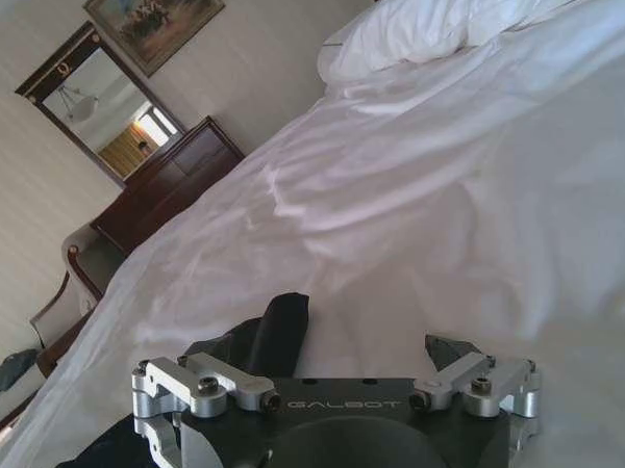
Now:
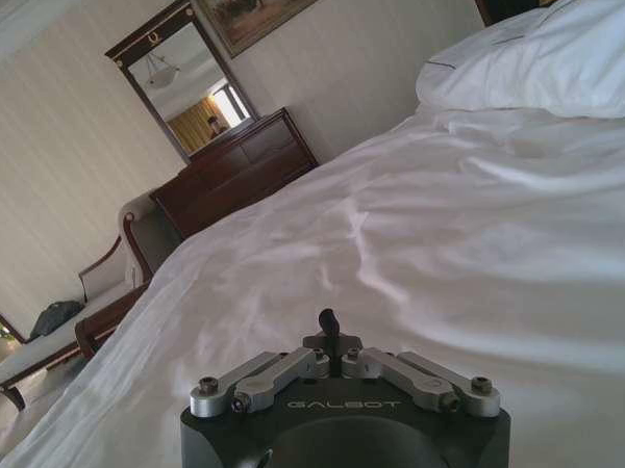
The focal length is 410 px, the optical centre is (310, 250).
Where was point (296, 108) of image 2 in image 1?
[220, 116]
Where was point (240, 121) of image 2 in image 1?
[168, 138]
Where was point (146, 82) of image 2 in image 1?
[65, 116]
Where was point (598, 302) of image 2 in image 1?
[421, 163]
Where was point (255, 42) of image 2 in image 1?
[168, 58]
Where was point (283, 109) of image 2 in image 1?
[208, 118]
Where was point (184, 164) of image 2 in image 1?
[120, 189]
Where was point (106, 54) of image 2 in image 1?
[16, 92]
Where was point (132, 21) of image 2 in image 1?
[38, 55]
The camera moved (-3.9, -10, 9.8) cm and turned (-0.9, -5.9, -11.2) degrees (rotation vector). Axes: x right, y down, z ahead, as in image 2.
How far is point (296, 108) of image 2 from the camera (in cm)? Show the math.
Match in image 1: (220, 116)
Lens distortion: small
With the camera's turn undone = (220, 116) rotated by (0.9, 5.9, 11.2) degrees = (291, 100)
Parallax in y = 100 - 108 = -8 px, too small to triangulate
Depth: about 318.4 cm
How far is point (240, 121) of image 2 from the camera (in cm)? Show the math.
Match in image 1: (168, 138)
Lens distortion: small
With the camera's turn undone = (168, 138) rotated by (0.9, 5.9, 11.2) degrees = (237, 113)
Parallax in y = 113 - 121 = -8 px, too small to triangulate
Depth: about 318.1 cm
